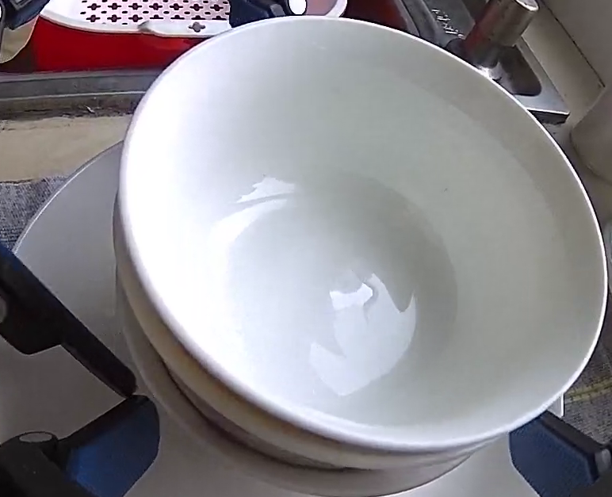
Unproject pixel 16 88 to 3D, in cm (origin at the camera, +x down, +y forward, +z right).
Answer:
(-7.7, 25.1, -13.8)

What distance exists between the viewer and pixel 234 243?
0.141 meters

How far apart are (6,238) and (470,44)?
0.972ft

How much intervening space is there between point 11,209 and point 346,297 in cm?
15.0

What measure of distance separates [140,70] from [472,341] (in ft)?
0.743

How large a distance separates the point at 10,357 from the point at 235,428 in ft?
0.304

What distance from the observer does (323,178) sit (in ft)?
0.494

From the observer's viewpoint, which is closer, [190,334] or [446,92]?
[190,334]

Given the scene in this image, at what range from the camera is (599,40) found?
404 mm

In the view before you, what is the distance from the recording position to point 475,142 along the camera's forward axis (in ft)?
0.458

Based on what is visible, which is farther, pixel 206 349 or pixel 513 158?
pixel 513 158

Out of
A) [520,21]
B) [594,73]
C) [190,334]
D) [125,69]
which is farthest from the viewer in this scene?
[594,73]

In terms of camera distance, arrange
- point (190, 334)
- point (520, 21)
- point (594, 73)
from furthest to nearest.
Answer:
point (594, 73)
point (520, 21)
point (190, 334)

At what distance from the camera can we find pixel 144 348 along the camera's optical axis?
0.110 meters

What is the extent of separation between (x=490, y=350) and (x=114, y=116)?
0.686ft

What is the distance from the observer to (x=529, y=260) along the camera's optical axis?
12.7cm

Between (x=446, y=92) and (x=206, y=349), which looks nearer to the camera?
(x=206, y=349)

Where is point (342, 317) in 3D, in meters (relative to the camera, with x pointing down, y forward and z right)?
(0.016, 0.139, 0.009)

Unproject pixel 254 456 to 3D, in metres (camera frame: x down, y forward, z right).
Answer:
(0.038, 0.103, -0.010)

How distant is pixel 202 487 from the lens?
0.158 metres

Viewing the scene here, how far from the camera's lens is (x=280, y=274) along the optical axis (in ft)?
0.463

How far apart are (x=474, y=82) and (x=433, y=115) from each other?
13mm

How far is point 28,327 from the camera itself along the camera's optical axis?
0.123 metres
